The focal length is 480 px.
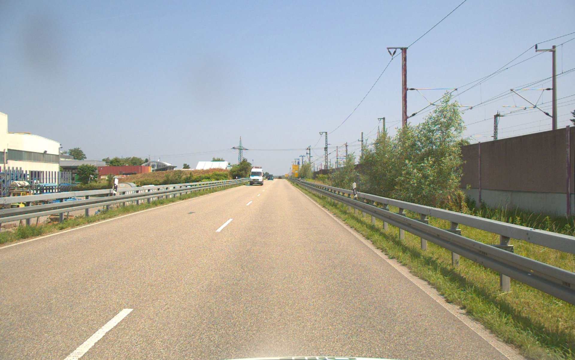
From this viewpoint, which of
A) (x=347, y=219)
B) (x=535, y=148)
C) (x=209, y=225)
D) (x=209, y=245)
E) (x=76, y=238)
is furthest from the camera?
(x=535, y=148)

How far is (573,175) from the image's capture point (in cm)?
1663

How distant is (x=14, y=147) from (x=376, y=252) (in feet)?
247

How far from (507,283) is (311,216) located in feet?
39.8

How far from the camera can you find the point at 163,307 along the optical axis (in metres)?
5.48

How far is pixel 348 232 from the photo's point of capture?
13.6m

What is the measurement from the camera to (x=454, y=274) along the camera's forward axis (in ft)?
23.5

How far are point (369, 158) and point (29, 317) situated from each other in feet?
82.1

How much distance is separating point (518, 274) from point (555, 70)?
39.7m

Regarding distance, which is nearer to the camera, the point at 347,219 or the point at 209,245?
the point at 209,245

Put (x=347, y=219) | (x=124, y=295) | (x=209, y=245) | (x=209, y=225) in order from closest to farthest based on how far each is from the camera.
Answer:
(x=124, y=295), (x=209, y=245), (x=209, y=225), (x=347, y=219)

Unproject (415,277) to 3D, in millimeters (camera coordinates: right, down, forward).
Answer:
(1898, 1475, 7451)

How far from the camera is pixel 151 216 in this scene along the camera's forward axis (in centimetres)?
1749

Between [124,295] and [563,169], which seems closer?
[124,295]

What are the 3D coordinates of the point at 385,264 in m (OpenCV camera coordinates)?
(1.66, 1.49, 8.63)

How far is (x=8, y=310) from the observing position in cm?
534

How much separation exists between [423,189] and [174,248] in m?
12.2

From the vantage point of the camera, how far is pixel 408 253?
9.22 metres

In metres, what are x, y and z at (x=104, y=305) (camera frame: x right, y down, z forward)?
(-2.16, 1.40, 5.57)

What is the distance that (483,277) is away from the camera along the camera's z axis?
7.45 metres

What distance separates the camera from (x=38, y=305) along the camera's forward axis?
555 centimetres

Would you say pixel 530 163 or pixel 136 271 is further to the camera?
pixel 530 163

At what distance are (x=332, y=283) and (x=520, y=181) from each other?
52.8 ft
